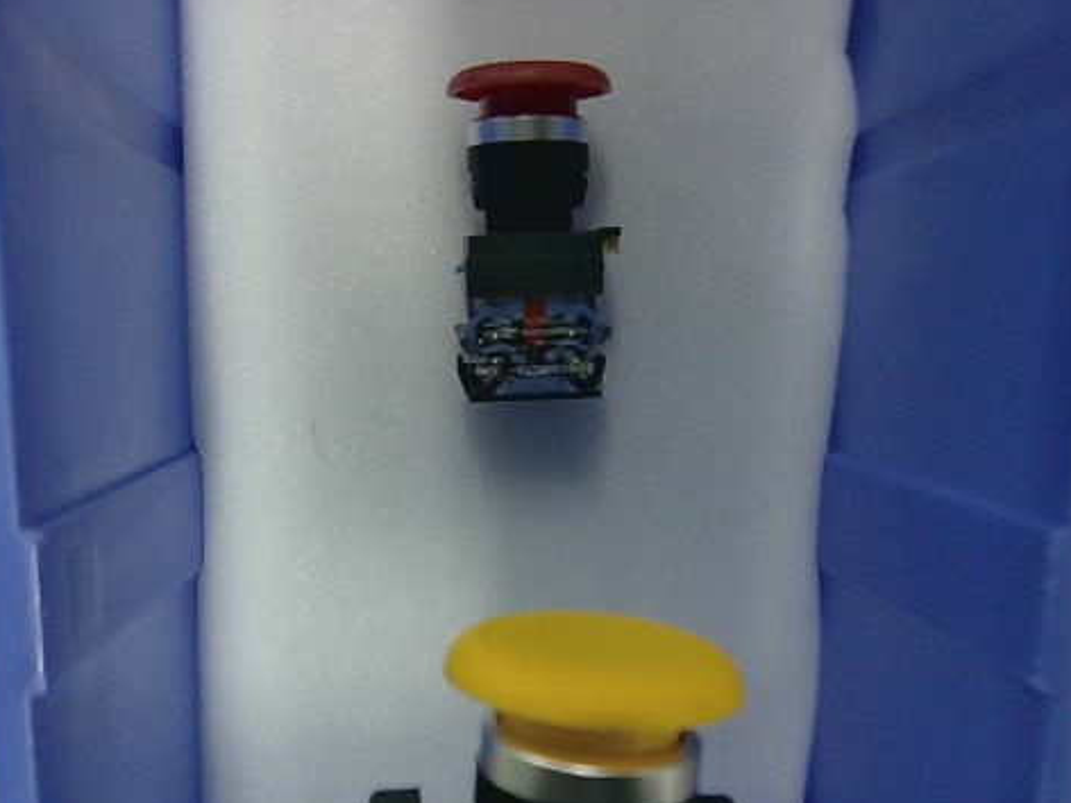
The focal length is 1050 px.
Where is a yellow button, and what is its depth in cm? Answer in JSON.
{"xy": [572, 670], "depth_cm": 15.7}
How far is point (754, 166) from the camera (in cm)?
27.8
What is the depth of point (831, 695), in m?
0.290
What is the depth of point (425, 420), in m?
0.285
